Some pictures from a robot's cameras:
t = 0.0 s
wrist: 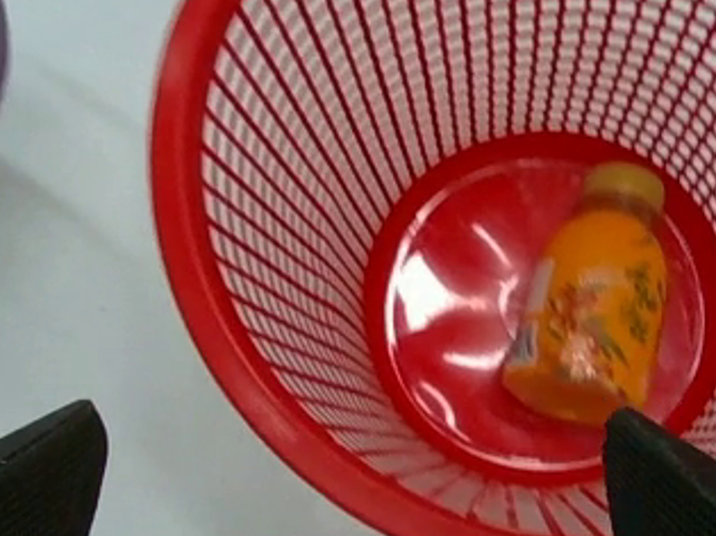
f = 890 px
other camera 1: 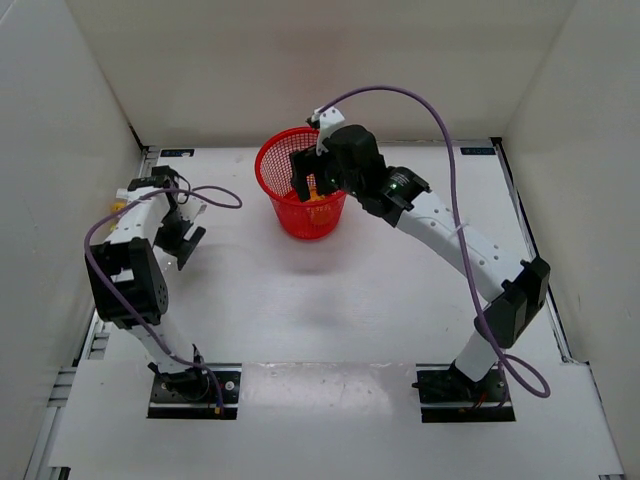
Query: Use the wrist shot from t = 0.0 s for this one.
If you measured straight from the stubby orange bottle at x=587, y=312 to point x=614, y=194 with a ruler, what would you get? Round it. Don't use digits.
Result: seven centimetres
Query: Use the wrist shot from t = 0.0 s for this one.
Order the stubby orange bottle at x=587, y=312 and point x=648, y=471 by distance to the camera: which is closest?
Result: point x=648, y=471
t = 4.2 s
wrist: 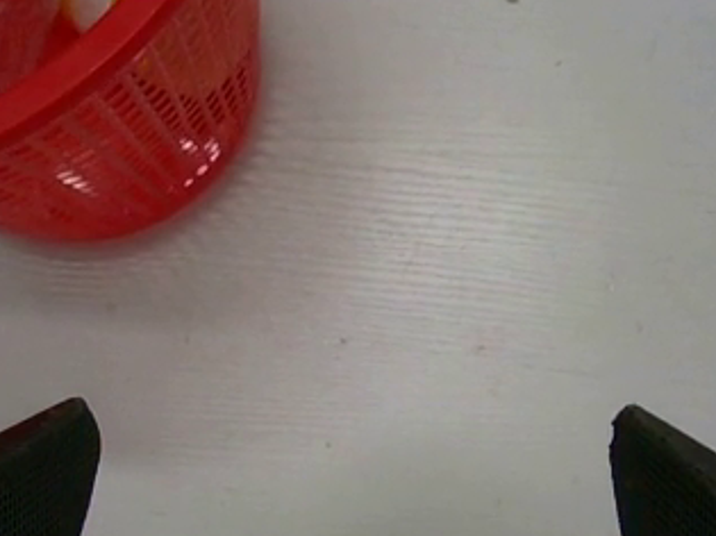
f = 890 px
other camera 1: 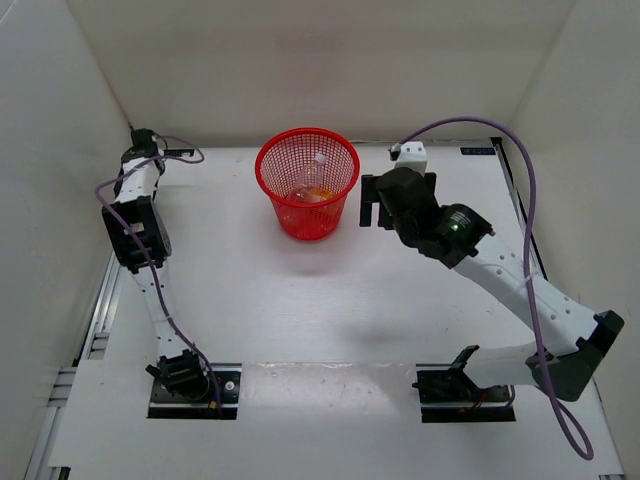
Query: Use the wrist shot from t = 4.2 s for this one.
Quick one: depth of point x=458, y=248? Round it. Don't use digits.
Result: forty-three centimetres
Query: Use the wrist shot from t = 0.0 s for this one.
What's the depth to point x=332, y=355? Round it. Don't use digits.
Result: thirty-five centimetres
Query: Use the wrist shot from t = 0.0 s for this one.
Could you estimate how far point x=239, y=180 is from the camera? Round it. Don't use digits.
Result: thirty centimetres
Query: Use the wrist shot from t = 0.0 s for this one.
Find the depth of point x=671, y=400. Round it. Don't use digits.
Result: forty centimetres
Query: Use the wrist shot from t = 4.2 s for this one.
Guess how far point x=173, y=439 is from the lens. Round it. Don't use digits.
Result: forty-two centimetres
